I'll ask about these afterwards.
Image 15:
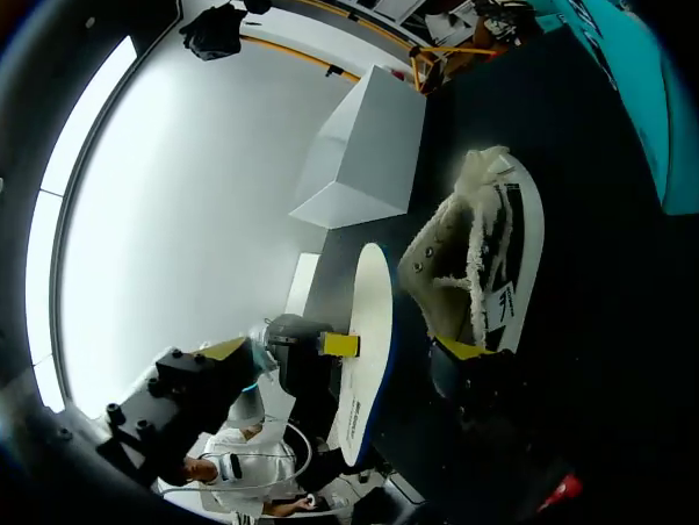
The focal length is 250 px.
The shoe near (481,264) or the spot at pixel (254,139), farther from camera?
The spot at pixel (254,139).

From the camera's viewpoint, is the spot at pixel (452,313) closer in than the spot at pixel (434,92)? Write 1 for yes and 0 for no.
1

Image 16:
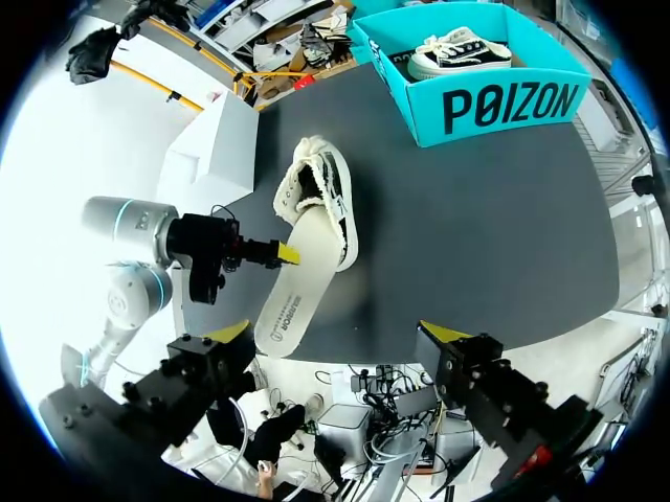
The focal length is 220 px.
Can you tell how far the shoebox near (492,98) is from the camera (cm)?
20.3 cm.

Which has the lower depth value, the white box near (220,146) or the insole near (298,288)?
The insole.

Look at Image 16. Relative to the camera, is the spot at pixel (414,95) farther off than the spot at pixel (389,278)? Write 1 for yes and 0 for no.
0

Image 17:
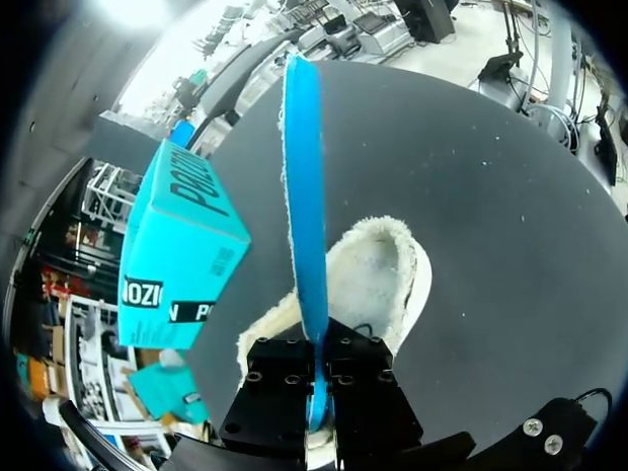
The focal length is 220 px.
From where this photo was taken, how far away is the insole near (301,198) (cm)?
7.6 cm.

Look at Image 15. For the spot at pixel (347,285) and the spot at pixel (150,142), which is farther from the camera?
The spot at pixel (150,142).

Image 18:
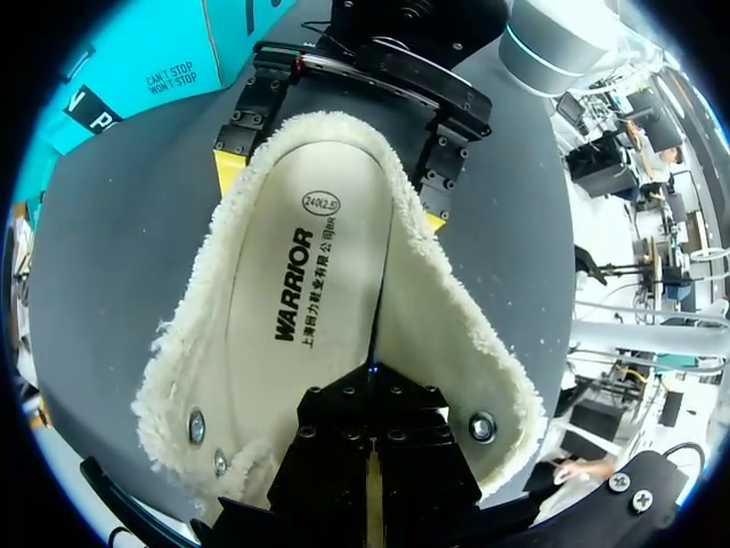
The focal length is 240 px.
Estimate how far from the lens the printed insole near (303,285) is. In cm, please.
10.0 cm.

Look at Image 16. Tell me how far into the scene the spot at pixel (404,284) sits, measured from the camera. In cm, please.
33.1 cm.

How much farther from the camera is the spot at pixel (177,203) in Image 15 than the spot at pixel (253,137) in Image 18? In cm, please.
113.0 cm.

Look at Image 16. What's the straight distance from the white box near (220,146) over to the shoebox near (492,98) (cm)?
53.3 cm.

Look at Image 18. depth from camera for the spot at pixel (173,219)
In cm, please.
10.6 cm.

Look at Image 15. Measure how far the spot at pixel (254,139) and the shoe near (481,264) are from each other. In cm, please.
163.4 cm.

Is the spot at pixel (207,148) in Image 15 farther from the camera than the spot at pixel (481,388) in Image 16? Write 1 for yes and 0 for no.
1

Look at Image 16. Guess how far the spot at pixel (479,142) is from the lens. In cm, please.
29.4 cm.

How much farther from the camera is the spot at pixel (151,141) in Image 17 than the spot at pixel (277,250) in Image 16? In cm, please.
83.8 cm.

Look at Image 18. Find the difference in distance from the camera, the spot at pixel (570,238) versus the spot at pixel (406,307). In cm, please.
10.3 cm.

